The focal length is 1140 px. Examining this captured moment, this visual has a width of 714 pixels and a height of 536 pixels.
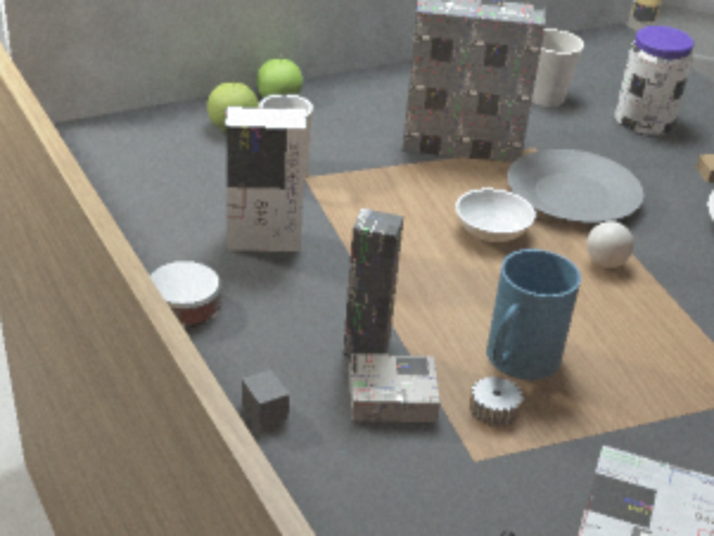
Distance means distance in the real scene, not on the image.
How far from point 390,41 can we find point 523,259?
68.2 cm

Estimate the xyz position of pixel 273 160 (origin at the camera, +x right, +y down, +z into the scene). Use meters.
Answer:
(-0.095, -0.123, 1.324)

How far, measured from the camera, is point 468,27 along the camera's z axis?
1501 millimetres

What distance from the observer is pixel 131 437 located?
1.120 metres

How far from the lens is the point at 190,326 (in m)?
1.263

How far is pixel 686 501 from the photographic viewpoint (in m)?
1.102

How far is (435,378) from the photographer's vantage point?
3.883 ft

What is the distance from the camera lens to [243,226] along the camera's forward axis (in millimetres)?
1374

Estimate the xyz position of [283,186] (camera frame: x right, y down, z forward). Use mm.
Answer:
(-86, -95, 1345)

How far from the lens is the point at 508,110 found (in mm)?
1564

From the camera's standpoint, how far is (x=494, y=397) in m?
1.173

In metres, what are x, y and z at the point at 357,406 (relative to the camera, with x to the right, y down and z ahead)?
(0.000, 0.141, 1.152)

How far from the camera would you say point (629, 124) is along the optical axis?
1698 millimetres
